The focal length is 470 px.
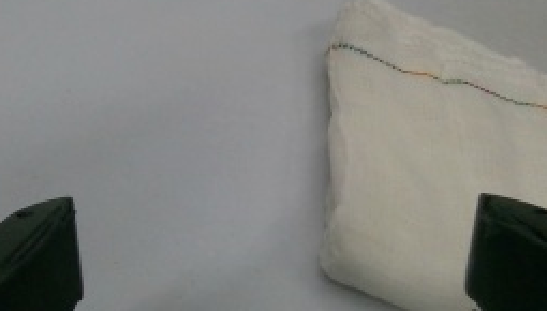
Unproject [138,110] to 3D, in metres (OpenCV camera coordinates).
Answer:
(-0.050, -0.016, 0.168)

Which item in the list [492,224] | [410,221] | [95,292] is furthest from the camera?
[410,221]

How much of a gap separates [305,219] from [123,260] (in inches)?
2.35

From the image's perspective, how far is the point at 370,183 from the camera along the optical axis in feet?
0.486

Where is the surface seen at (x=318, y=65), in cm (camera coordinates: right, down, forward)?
(1.9, -3.9, 20.9)

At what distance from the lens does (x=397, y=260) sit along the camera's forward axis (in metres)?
0.139

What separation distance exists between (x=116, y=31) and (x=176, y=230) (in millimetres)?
100

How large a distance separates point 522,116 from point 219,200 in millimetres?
122

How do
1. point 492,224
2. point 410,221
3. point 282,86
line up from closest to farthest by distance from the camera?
point 492,224
point 410,221
point 282,86

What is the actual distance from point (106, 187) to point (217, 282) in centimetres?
4.7

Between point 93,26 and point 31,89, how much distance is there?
44 mm

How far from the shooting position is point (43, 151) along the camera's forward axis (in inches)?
5.77

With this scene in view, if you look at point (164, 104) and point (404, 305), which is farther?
point (164, 104)

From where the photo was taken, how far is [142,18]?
0.204 m

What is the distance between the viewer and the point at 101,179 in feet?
0.476

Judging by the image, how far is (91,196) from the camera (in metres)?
0.140

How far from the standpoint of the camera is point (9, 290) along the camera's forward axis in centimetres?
6.2

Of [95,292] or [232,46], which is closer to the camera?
[95,292]

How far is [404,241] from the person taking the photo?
0.141m

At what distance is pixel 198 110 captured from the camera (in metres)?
0.175

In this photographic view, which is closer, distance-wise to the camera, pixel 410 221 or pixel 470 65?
pixel 410 221

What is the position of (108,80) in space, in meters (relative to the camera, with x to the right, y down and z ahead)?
(-0.063, -0.029, 0.175)
